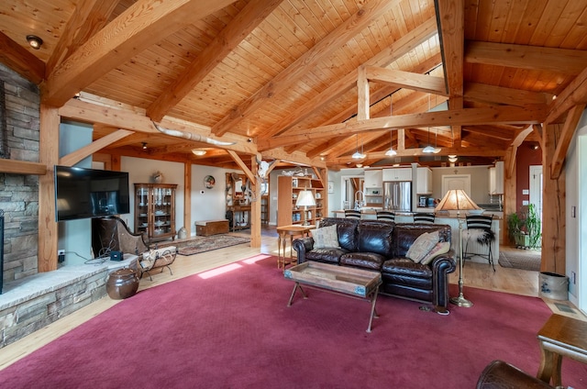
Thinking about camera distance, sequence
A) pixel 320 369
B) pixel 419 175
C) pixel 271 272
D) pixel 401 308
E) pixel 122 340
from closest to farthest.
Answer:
pixel 320 369 → pixel 122 340 → pixel 401 308 → pixel 271 272 → pixel 419 175

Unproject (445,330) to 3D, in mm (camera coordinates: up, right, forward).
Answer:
(-1369, 1526, 2662)

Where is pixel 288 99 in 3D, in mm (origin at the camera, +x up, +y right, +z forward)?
(1951, -104, 5441)

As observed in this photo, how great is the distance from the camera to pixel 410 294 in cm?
333

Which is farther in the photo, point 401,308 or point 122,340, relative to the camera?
point 401,308

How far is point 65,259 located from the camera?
11.8 feet

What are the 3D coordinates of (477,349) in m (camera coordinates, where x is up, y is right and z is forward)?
(-1.36, 1.62, 2.34)

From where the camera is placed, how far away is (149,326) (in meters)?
2.75

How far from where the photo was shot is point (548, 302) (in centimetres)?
335

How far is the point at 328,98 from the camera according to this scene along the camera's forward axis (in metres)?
5.31

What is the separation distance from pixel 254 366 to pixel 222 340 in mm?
505

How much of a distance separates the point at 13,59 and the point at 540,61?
567 centimetres

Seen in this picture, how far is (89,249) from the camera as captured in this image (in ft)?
12.7

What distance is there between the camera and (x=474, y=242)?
17.7 ft

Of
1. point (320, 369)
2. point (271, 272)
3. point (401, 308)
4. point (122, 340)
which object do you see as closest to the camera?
point (320, 369)

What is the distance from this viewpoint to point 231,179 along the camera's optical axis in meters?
9.85

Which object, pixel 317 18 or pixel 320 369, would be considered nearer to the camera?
pixel 320 369

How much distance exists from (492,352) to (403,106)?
5.83m

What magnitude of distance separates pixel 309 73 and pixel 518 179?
6.37m

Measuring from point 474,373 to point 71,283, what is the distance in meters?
4.06

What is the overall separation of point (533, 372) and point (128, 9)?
4.31 m

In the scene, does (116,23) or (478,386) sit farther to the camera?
(116,23)

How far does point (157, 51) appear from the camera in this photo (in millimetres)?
3514
